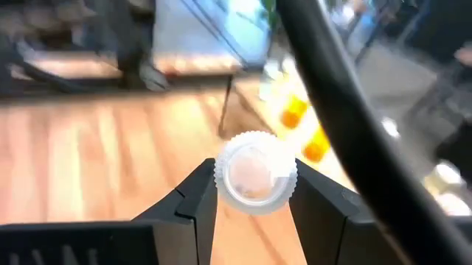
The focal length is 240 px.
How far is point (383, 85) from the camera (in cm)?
294.2
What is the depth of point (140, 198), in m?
0.406
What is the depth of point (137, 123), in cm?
53.2
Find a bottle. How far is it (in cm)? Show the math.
Pixel: (317, 147)
Endpoints: (311, 140), (327, 152)
Apparent size = √((327 − 311)² + (152 − 140)²) = 20 px
Real size ≈ 2.9 cm
Depth = focal length × real size ÷ apparent size = 240 × 2.9 ÷ 20 = 34.8 cm
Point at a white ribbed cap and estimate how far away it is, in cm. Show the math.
Pixel: (256, 165)
Endpoints: (222, 150), (290, 195)
Apparent size = √((290 − 222)² + (195 − 150)²) = 82 px
Real size ≈ 3.1 cm
Depth = focal length × real size ÷ apparent size = 240 × 3.1 ÷ 82 = 9.1 cm
